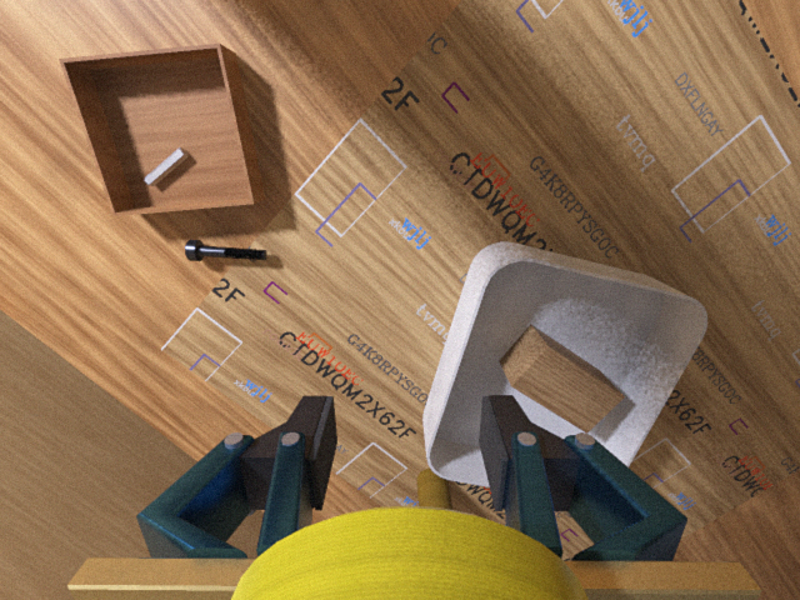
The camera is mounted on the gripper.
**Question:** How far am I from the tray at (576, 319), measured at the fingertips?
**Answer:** That's about 22.4 cm.

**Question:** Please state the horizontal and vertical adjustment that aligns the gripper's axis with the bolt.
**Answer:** Jog 13.2 cm left and 1.2 cm up.

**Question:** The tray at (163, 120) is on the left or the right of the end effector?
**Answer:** Left, no doubt.

